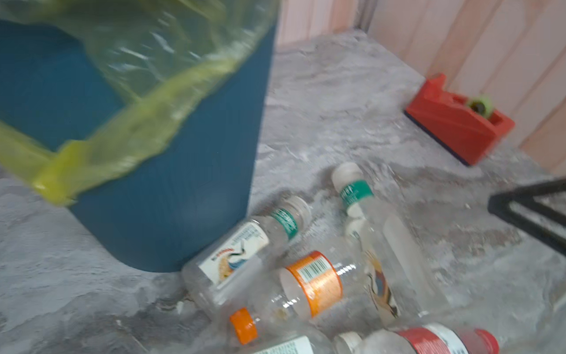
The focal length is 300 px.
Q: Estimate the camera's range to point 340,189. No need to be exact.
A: 0.40 meters.
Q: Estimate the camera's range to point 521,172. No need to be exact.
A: 0.52 meters.
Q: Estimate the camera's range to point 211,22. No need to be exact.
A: 0.13 meters.
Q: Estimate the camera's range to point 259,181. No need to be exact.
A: 0.43 meters.
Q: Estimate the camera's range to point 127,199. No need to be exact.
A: 0.22 meters.
